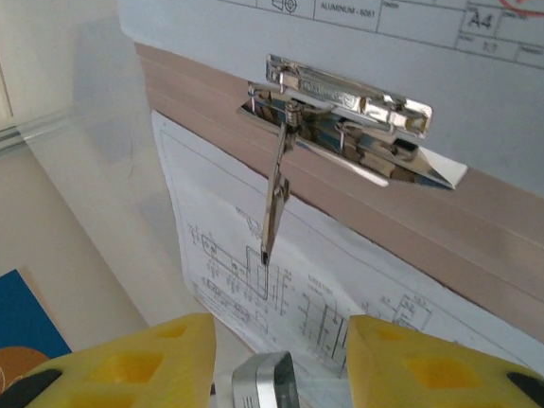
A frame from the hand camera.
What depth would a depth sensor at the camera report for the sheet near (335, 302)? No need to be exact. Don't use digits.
twenty-one centimetres

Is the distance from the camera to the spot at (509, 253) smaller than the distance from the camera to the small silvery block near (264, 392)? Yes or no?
yes

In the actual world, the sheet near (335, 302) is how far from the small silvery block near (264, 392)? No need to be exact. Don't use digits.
six centimetres

